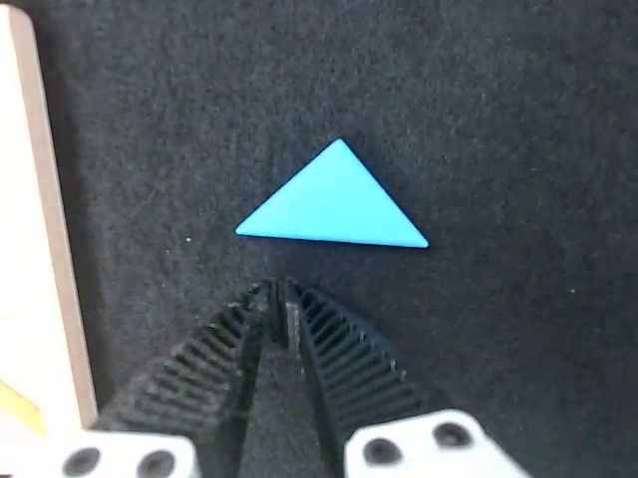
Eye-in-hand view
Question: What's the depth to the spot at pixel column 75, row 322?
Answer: 12.4 cm

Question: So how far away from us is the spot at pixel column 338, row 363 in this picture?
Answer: 9.5 cm

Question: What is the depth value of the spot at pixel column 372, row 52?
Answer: 11.0 cm

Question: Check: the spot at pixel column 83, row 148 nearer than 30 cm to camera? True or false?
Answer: True

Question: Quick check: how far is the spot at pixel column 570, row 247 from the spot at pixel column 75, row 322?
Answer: 13.4 cm

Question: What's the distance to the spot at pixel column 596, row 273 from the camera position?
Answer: 12.1 cm

